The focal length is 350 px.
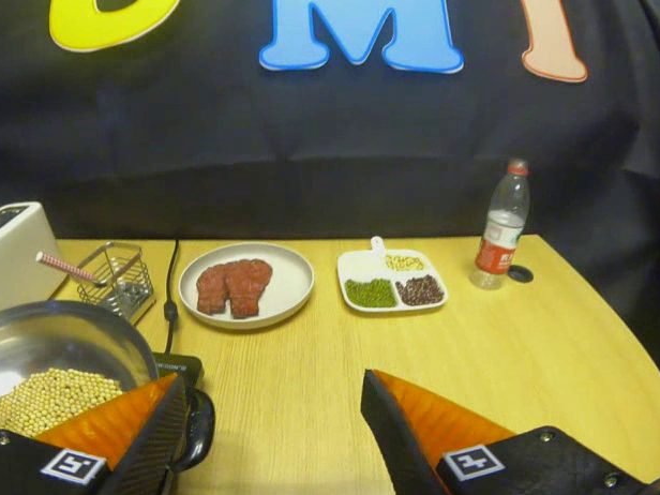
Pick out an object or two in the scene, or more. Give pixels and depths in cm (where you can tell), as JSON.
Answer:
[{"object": "divided dish", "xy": [392, 280], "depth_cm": 53.2}, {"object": "pot", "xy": [11, 355]}, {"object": "bottle", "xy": [501, 226], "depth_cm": 47.8}, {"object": "power cord", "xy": [169, 280]}]

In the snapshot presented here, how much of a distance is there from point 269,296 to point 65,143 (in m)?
0.525

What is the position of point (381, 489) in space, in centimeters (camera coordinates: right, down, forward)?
(6.1, 25.1, 24.5)

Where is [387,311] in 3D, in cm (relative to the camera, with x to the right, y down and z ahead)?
(8.1, 9.9, 46.9)

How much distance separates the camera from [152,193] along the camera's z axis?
583 mm

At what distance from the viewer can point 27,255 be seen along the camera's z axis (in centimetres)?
36.9

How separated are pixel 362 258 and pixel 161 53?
0.533 m

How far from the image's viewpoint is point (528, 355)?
395 mm

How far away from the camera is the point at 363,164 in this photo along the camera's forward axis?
1.941ft

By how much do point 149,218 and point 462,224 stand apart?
62.7cm

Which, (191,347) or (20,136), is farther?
(20,136)

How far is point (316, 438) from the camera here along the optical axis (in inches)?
11.80

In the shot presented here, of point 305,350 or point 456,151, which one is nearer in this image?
point 305,350

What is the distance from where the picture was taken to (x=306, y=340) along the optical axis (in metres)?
0.431

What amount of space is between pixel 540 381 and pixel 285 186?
1.757ft

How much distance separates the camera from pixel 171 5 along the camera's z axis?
39.4 cm

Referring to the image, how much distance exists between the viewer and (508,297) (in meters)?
0.510

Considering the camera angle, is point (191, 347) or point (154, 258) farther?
point (154, 258)
